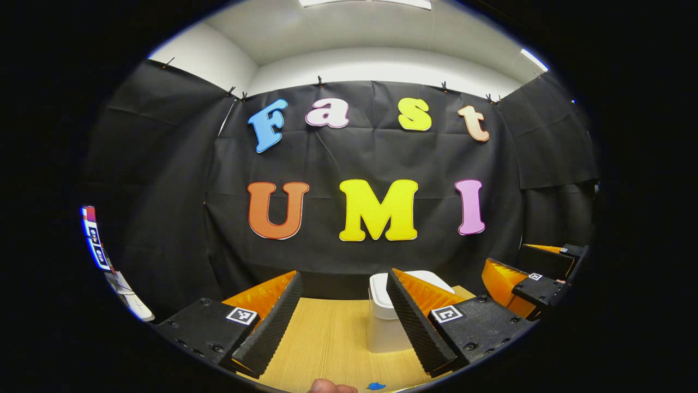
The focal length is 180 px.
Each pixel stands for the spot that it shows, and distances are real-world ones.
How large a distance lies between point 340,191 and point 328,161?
158 millimetres

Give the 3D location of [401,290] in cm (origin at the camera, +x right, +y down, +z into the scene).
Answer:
(3.8, 7.0, 10.3)

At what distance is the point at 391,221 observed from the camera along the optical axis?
27.78 inches

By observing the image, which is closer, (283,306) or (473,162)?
(283,306)

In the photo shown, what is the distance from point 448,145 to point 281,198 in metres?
0.829

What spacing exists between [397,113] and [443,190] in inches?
18.77

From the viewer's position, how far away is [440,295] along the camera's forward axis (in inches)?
3.32

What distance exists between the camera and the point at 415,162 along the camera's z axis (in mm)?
722

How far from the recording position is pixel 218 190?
0.675 meters

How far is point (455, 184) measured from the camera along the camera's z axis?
683 mm

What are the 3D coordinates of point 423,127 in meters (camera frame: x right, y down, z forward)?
(0.378, -0.405, 0.726)

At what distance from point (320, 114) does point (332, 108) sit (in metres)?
0.069

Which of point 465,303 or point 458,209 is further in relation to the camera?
point 458,209

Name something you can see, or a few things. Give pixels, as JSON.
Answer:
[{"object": "bin", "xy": [385, 326]}]

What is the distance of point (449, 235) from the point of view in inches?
26.09

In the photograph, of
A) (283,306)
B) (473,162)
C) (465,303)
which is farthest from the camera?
(473,162)

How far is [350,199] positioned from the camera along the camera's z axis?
28.06 inches

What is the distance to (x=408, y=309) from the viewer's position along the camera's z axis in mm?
82
